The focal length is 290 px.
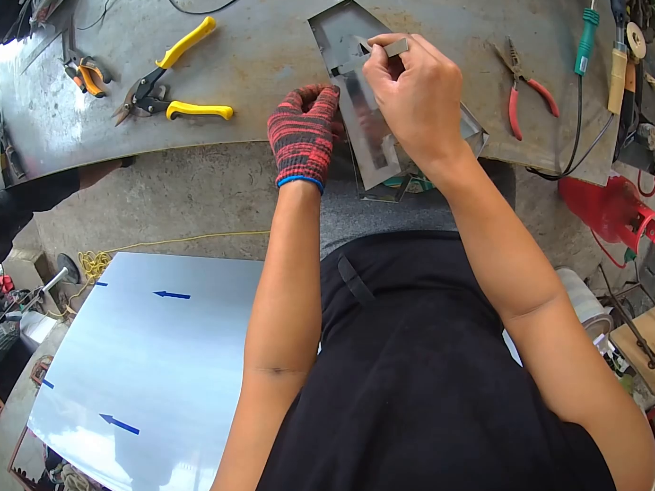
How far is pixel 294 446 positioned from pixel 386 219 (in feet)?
1.280

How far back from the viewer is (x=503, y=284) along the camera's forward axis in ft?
0.946

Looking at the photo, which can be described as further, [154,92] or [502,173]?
[502,173]

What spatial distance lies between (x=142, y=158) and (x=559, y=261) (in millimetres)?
2367

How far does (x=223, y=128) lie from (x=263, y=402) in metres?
0.371

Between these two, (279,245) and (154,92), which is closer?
(279,245)

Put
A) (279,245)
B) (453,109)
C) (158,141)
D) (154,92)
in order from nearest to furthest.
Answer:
(453,109) → (279,245) → (154,92) → (158,141)

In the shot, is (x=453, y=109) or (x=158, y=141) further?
(x=158, y=141)

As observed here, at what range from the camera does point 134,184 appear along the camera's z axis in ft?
4.139

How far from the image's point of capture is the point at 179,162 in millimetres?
1186

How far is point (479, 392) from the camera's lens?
0.196 meters

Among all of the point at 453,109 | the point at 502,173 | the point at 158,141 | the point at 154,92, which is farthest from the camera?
the point at 502,173

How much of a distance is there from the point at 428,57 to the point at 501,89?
224 millimetres

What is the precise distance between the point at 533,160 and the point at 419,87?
304 millimetres

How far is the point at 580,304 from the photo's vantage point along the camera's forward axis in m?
1.180

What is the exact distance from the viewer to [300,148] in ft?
0.974

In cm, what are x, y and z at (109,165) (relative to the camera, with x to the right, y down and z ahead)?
(-102.9, -39.0, 105.1)

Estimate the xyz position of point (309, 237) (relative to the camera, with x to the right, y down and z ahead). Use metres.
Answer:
(-0.019, -0.008, 0.321)

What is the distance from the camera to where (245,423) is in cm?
24.8

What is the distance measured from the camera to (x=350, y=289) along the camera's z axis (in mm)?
453

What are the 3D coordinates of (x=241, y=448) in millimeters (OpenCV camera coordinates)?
(-82, 191, 216)

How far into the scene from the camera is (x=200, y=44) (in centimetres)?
31.8

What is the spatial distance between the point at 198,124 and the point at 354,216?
30.4 centimetres
